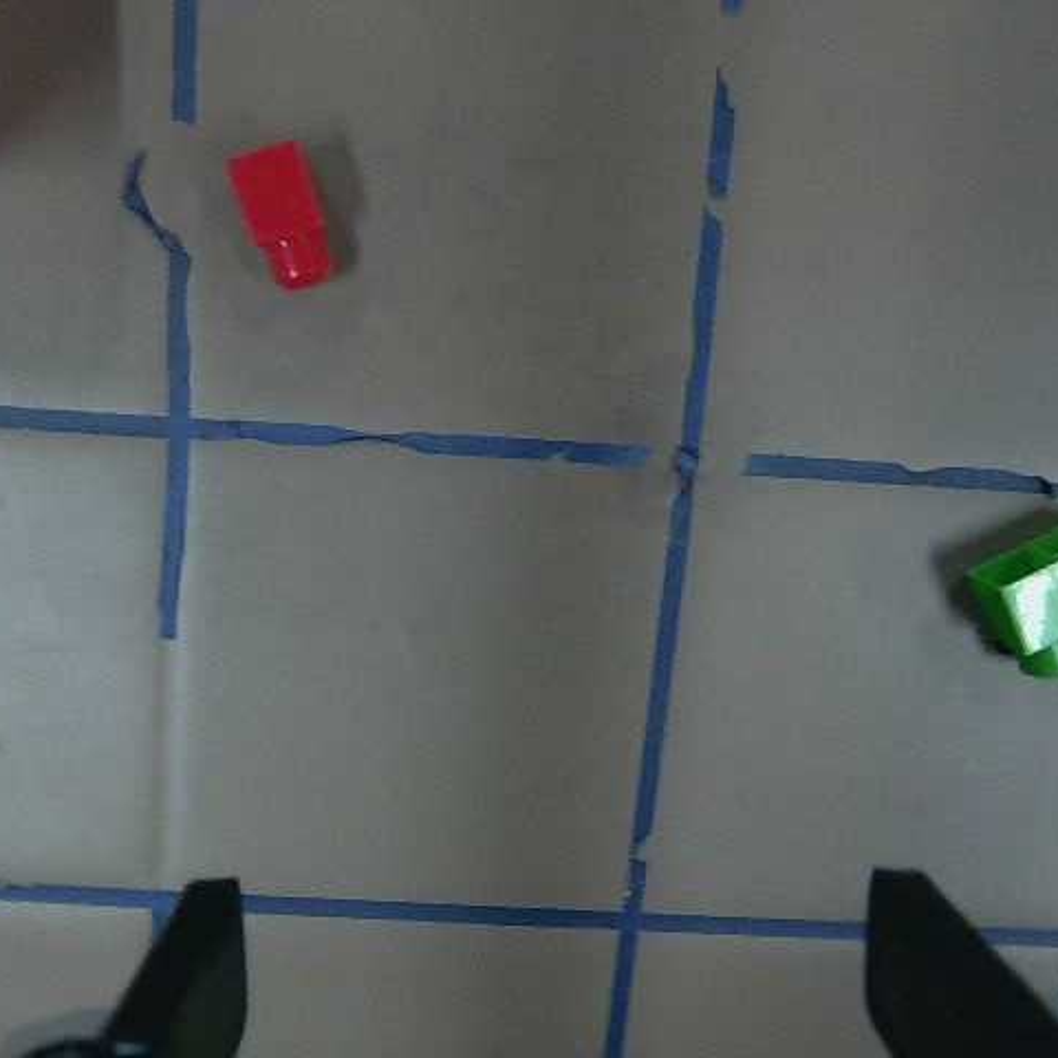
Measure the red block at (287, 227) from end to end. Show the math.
Real span ≈ 5.7 cm
Edges: (262, 150), (306, 284)
Span in pixels = √((306 − 262)² + (284 − 150)²) = 141 px
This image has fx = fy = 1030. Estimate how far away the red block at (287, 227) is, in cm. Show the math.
Depth = focal length × real span ÷ span in pixels = 1030 × 5.7 ÷ 141 = 41.6 cm
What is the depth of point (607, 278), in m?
0.47
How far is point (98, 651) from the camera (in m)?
0.50
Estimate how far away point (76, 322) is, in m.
0.47
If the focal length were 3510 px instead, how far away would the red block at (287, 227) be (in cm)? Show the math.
Depth = focal length × real span ÷ span in pixels = 3510 × 5.7 ÷ 141 = 141.9 cm
